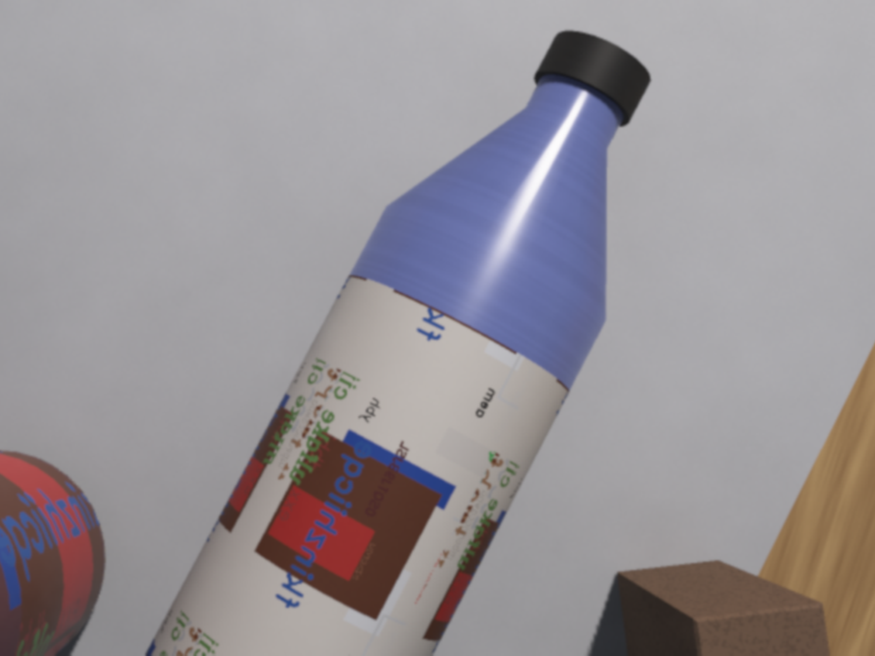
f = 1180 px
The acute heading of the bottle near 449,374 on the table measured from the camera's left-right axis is 62 degrees.
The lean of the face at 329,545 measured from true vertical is 82 degrees.
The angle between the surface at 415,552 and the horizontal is 24 degrees.
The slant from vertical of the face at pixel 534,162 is 62 degrees.
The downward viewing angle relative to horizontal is 84 degrees.
